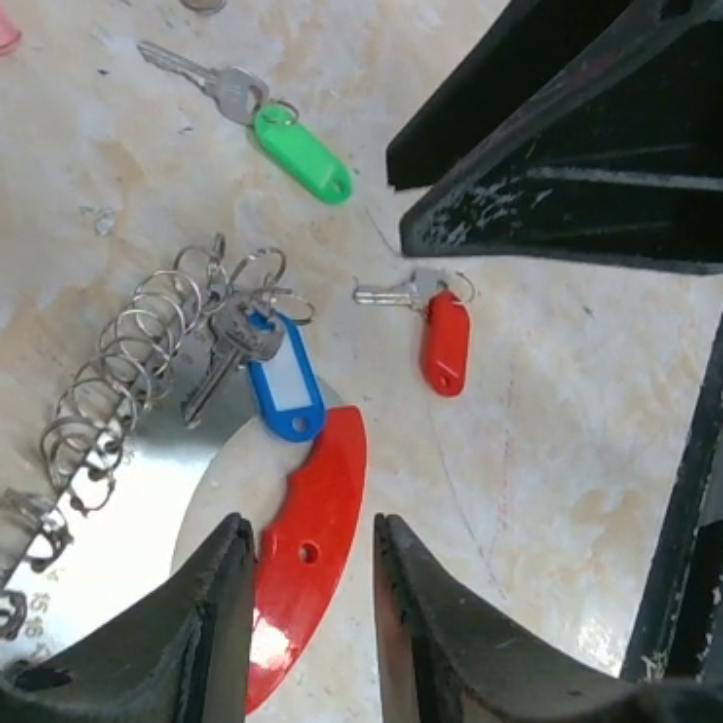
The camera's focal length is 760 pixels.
Is the green key near [285, 139] over to the left of my hand? Yes or no?
Yes.
In the wrist camera image, does the metal coil spring near [119, 382] need to be moved right or left to be at the green key near [285, 139]?
Right.
Which way along the image's horizontal axis does the bare silver key near [232, 86] need to go to meet the metal coil spring near [119, 382]? Reply with left or right.
Left.
To get to the metal coil spring near [119, 382], what vertical direction in the photo does the green key near [285, 139] need to move in?
Down.
Quick check: if the gripper pushes 0.44 metres straight ahead, do the fingertips stop short of the bare silver key near [232, 86]? Yes or no?
No.
